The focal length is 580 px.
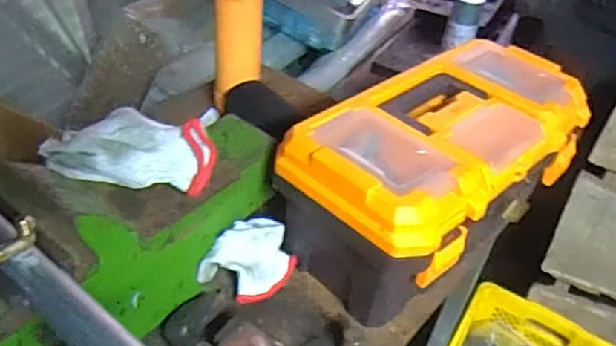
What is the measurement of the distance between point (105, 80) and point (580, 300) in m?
1.31

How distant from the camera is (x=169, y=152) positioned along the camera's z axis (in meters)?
0.58

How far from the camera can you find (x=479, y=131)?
2.146 feet

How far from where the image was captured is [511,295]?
1271 millimetres

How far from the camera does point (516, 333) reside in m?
1.29

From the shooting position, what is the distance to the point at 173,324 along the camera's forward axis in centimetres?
62.7

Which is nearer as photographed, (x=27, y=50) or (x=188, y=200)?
(x=188, y=200)

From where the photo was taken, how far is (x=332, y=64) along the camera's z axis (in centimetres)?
153.5

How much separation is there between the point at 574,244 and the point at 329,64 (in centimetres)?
73.6

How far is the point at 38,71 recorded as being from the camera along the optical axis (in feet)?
6.24

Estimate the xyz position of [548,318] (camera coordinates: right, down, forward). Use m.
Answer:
(0.511, 0.308, 1.240)

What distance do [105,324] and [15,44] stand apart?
70.76 inches

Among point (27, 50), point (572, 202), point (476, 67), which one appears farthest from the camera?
point (27, 50)

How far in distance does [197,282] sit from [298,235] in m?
0.13

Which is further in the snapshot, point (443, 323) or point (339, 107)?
point (443, 323)

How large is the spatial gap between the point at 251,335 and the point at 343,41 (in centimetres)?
112.7

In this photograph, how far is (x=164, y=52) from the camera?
5.020 feet

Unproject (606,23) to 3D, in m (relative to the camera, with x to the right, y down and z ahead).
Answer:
(0.553, -0.277, 1.082)

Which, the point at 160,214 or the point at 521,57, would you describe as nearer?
the point at 160,214

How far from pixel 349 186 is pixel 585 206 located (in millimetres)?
783

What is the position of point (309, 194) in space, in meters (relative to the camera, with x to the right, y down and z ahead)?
(0.001, 0.022, 0.607)

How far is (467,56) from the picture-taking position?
0.79 m

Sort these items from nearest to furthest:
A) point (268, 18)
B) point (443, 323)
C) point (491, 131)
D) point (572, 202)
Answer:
point (491, 131) → point (443, 323) → point (572, 202) → point (268, 18)
